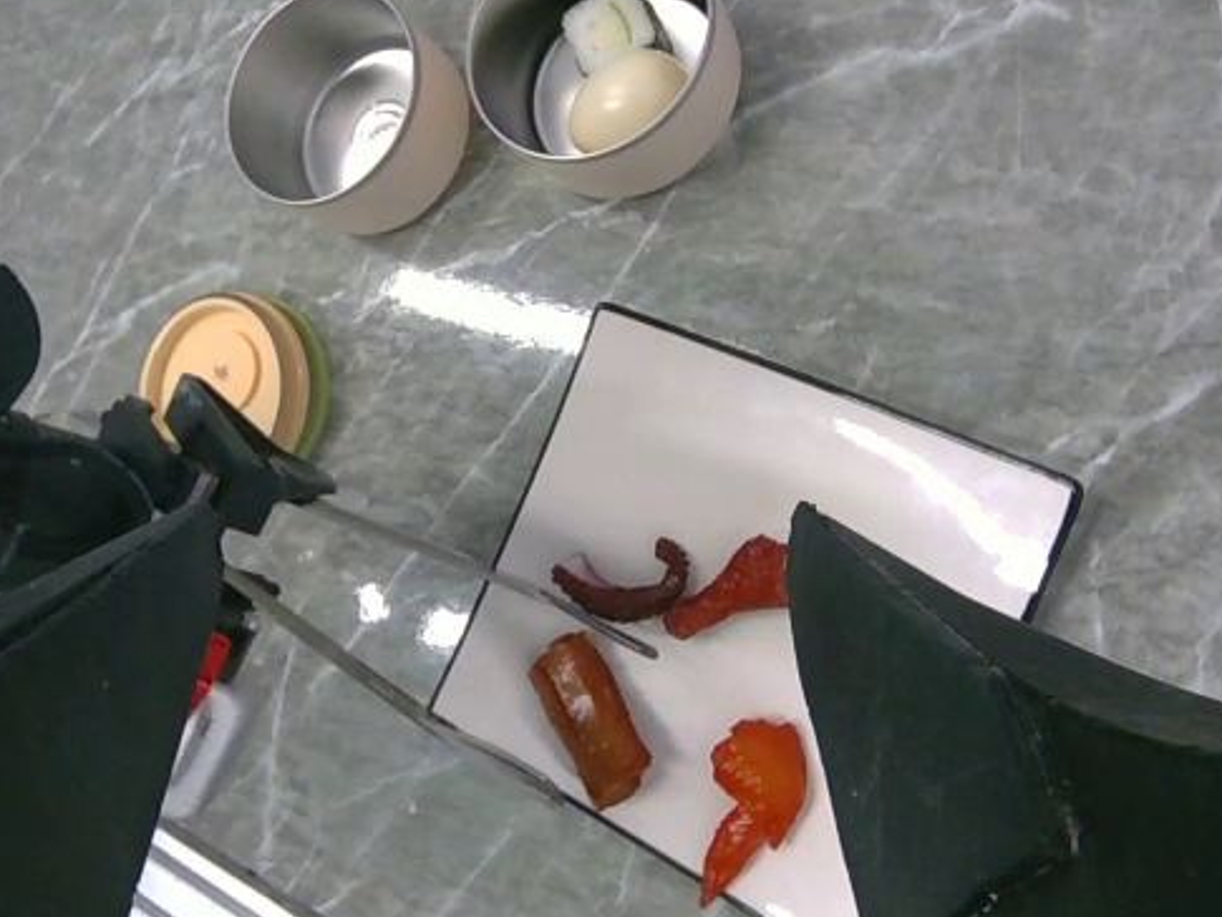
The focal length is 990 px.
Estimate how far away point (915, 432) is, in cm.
40.1
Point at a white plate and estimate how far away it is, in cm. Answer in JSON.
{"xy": [691, 439], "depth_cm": 44.2}
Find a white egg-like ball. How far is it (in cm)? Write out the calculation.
Position in the image: (641, 84)
Opposite edges: (576, 145), (667, 54)
Apparent size = sqrt((667 - 576)**2 + (145 - 54)**2) = 129 px
Real size ~ 5.7 cm
Distance = focal length * real size / apparent size = 990 * 5.7 / 129 = 43.7 cm
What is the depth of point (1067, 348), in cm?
39.7
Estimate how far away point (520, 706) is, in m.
0.456
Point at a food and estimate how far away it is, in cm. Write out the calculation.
Position in the image: (573, 678)
Opposite edges: (554, 643), (629, 794)
Apparent size = sqrt((629 - 554)**2 + (794 - 643)**2) = 169 px
Real size ~ 7.1 cm
Distance = focal length * real size / apparent size = 990 * 7.1 / 169 = 41.6 cm
